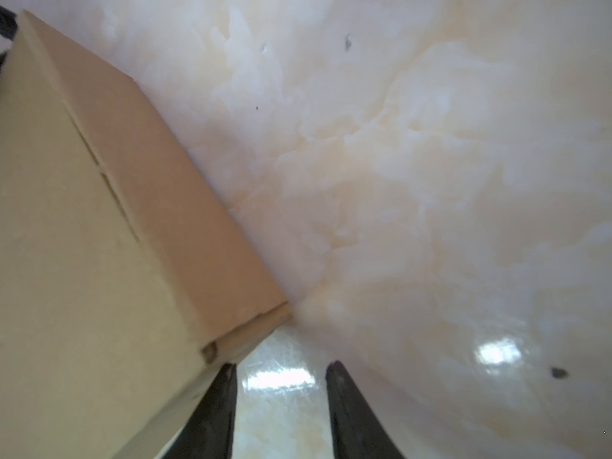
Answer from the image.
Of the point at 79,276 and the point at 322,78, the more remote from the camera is the point at 322,78.
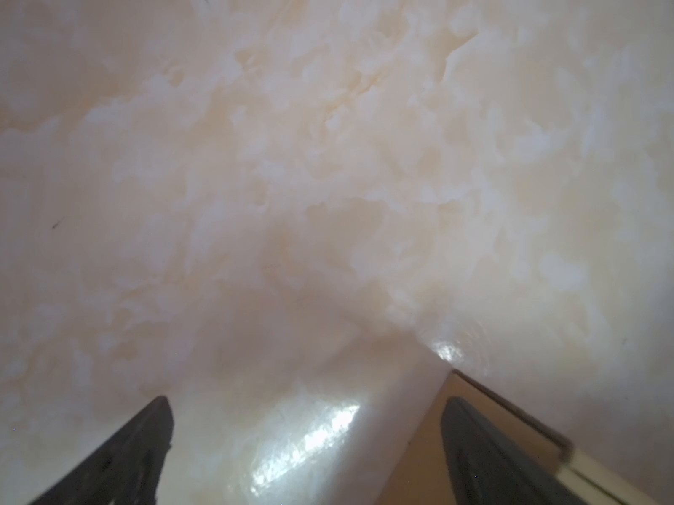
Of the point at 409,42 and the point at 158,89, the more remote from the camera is the point at 409,42.
